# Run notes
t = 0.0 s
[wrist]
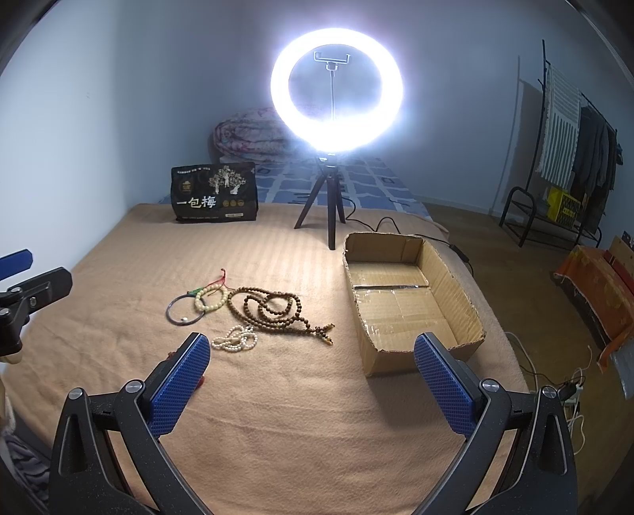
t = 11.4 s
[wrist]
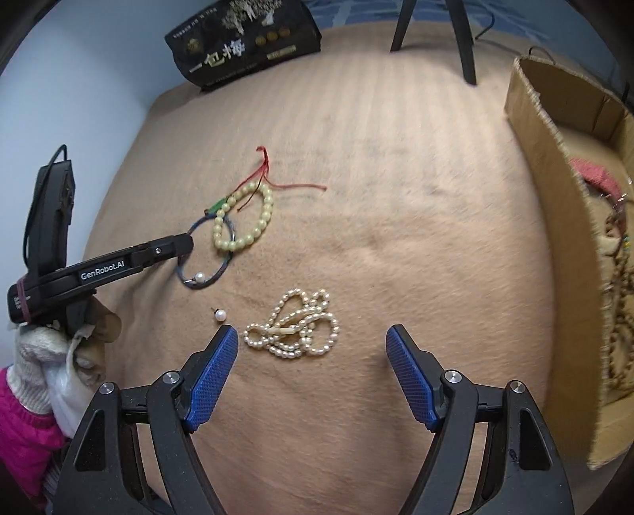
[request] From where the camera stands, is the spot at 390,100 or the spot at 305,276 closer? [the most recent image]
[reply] The spot at 305,276
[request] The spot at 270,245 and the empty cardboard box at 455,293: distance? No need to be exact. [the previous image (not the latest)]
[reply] 15 in
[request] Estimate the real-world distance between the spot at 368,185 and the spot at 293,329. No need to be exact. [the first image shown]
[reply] 32 in
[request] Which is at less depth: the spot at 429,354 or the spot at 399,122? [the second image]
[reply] The spot at 429,354
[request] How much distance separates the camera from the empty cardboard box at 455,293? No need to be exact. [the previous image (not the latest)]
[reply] 13 in
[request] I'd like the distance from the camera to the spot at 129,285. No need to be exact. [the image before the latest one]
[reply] 15 in
